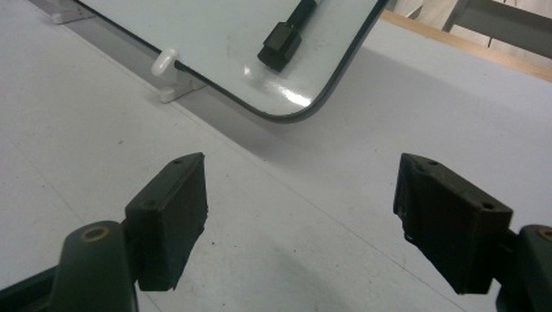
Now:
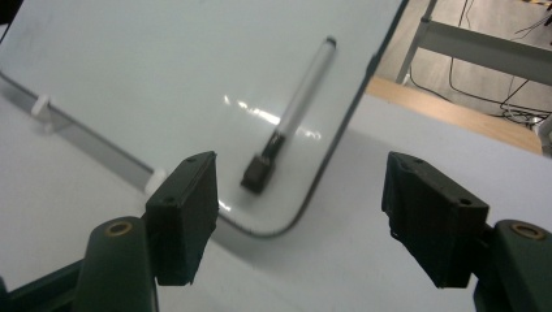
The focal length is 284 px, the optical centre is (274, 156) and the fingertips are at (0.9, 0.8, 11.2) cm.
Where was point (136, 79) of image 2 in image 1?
out of view
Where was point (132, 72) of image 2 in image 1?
out of view
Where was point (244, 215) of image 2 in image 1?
[258, 94]
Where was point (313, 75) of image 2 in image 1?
out of view
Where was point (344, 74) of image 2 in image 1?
out of view
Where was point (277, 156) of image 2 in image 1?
[305, 28]
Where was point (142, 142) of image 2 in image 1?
[152, 23]
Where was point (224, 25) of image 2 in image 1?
out of view
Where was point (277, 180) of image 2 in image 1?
[302, 56]
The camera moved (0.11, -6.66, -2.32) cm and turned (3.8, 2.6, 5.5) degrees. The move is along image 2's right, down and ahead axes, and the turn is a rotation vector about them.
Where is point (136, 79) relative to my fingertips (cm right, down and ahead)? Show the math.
Match in image 1: out of view, so can't triangulate
Depth by eye ≈ 25.2 cm
Right of the camera ≈ -12.4 cm
Down from the camera ≈ -6.9 cm
From the fingertips = (right, down, depth) − fingertips = (-12.4, -6.9, 25.2) − (0.9, 0.8, 11.2) = (-13.3, -7.7, 14.0) cm
Between the fingers? no
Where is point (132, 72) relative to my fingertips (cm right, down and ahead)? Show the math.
Match in image 1: out of view, so can't triangulate
Depth by eye ≈ 25.5 cm
Right of the camera ≈ -12.9 cm
Down from the camera ≈ -7.7 cm
From the fingertips = (right, down, depth) − fingertips = (-12.9, -7.7, 25.5) − (0.9, 0.8, 11.2) = (-13.8, -8.5, 14.3) cm
Between the fingers? no
